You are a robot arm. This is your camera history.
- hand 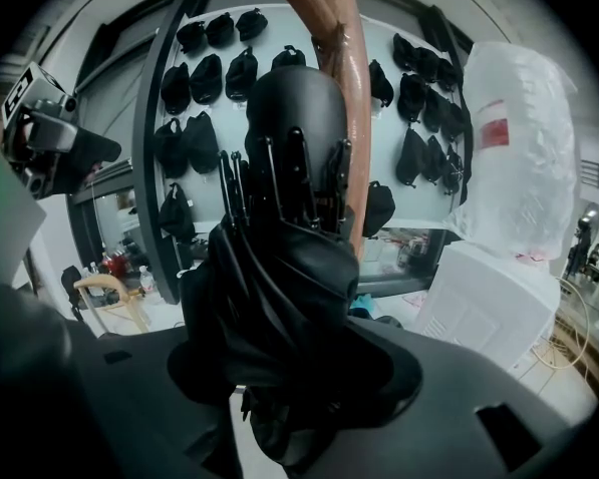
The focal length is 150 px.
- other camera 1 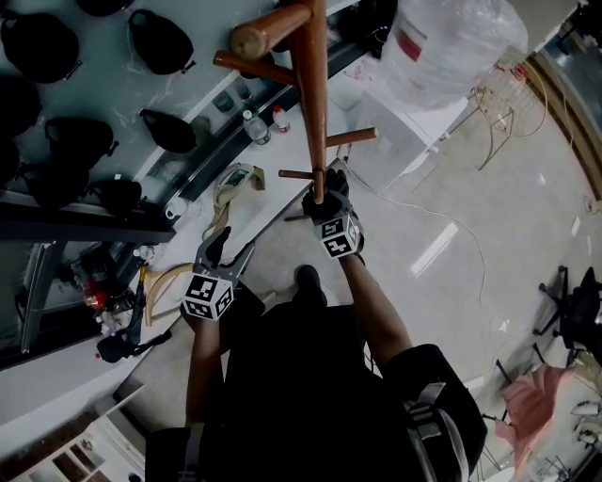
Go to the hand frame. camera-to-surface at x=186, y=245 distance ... 0.715 m
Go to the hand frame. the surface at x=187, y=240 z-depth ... 0.625 m
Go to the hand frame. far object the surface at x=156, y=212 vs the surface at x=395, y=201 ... The surface at x=395, y=201
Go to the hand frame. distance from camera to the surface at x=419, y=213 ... 0.702 m
